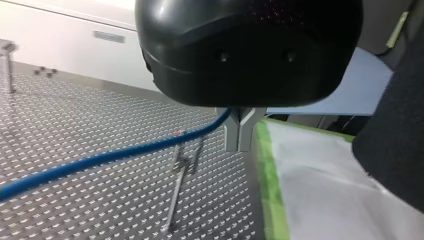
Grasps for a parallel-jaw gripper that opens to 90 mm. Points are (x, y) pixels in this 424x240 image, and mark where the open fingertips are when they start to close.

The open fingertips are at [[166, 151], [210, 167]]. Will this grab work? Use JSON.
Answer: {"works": true}

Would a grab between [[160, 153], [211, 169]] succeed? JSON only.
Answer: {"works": true}

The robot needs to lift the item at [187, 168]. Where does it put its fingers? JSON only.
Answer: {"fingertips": [[164, 154], [206, 168]]}

